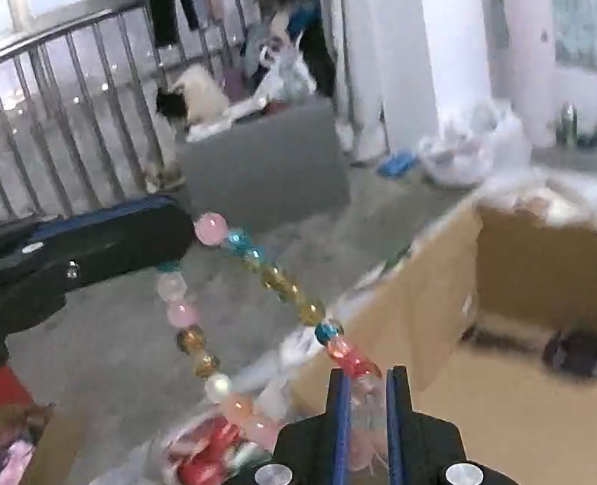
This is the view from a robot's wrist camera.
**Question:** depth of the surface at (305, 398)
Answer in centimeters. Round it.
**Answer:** 22

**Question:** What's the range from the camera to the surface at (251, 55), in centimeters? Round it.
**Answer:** 174

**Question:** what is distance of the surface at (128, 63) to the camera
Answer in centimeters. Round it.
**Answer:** 220

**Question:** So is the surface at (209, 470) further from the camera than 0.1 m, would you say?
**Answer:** Yes.

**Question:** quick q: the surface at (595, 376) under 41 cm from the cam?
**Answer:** Yes.

